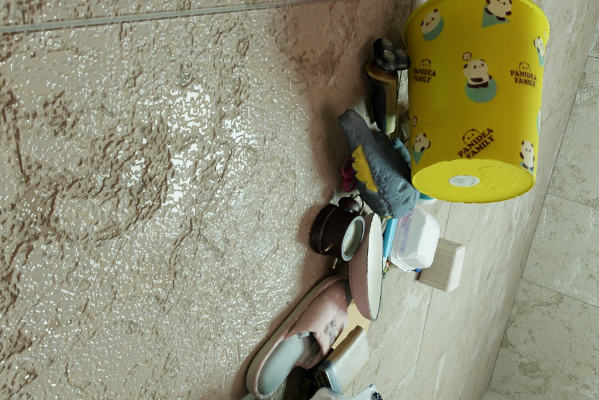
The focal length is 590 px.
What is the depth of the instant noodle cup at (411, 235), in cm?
126.4
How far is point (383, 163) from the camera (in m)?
0.911
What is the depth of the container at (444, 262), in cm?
150.7
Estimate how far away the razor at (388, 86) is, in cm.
91.2
